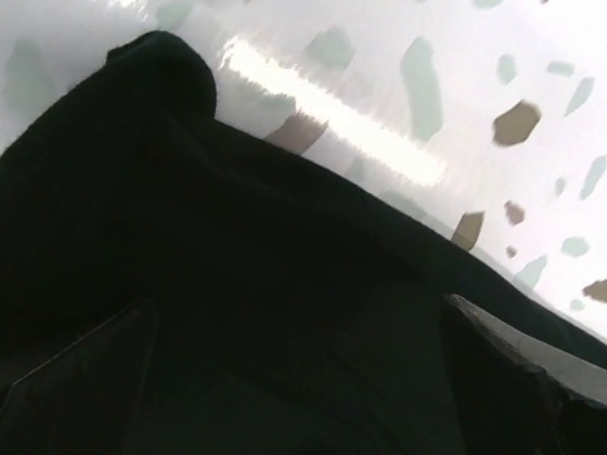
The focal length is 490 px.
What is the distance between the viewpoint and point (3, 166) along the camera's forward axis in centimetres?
12.7

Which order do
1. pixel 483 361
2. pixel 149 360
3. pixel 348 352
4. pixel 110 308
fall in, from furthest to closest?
pixel 348 352 → pixel 149 360 → pixel 110 308 → pixel 483 361

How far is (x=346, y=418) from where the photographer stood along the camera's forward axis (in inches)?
7.59

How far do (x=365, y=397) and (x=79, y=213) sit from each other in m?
0.125

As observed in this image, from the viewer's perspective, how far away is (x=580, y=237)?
19.0cm

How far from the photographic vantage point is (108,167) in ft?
0.439

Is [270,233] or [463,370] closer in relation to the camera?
[463,370]

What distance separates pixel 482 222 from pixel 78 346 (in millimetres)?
136

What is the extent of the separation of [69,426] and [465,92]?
14.3cm

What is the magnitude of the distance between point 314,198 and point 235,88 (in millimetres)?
43

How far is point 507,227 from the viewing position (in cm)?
17.9

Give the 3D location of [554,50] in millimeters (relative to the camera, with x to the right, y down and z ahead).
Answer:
(85, -60, 160)

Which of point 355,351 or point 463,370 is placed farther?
point 355,351

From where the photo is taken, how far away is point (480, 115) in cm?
16.1

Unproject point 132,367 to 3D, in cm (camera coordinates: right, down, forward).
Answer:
(-4.6, 3.8, 13.2)

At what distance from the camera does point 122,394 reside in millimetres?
125

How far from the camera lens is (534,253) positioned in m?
0.187

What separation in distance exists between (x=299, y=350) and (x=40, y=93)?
0.114 metres

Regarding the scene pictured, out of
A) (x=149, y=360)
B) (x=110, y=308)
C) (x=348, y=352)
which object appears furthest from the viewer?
(x=348, y=352)

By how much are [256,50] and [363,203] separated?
5.8 cm

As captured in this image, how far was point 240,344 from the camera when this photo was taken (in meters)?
0.169

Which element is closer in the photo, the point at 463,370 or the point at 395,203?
the point at 463,370

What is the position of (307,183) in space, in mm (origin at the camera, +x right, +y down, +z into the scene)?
(1, -14, 156)
